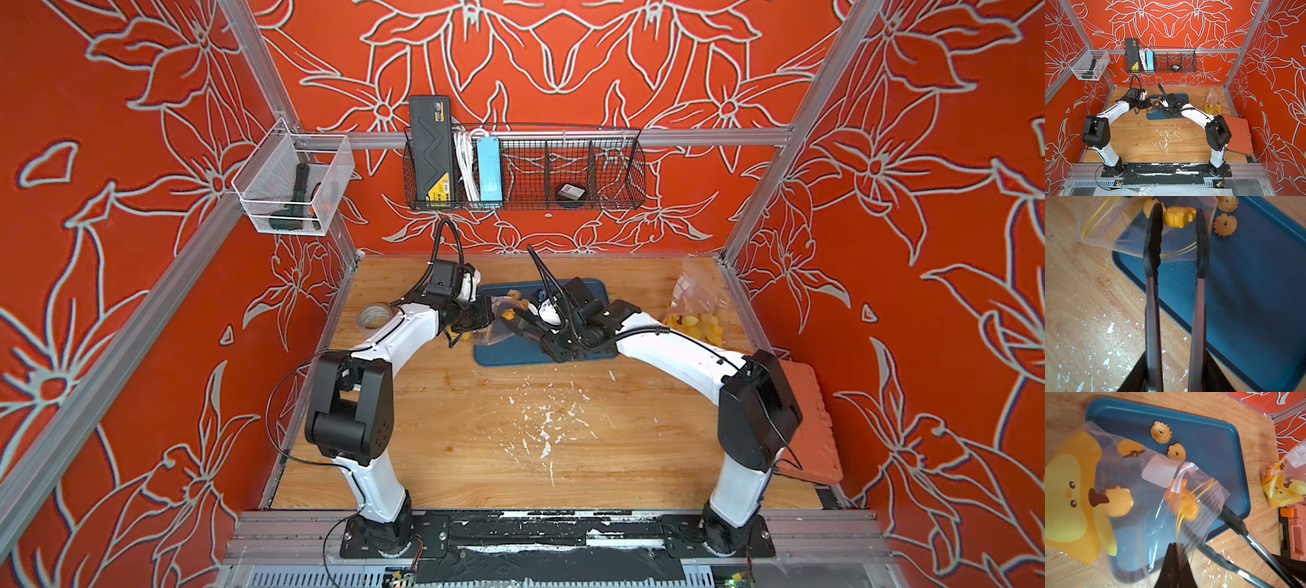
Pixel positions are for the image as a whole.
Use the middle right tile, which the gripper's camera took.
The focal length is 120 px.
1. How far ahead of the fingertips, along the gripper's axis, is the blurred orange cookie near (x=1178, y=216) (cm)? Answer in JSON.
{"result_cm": 7.6}
